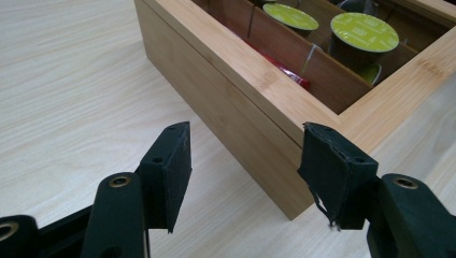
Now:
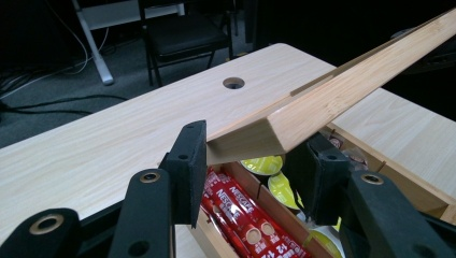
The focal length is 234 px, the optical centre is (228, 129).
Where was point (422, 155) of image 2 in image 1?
hidden
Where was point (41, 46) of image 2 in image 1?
out of view
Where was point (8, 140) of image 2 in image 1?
out of view
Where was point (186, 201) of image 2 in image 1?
on the gripper
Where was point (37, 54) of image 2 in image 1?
out of view
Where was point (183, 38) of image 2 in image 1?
out of view
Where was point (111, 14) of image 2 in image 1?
out of view
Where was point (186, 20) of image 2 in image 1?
out of view
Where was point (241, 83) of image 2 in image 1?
out of view
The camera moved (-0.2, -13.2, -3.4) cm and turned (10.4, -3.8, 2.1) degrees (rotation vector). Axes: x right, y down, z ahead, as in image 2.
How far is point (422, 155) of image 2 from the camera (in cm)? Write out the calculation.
In image 1: hidden, so can't triangulate
Estimated depth ≈ 38.2 cm
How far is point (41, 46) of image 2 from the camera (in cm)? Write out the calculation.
In image 1: out of view, so can't triangulate
Estimated depth ≈ 144.9 cm
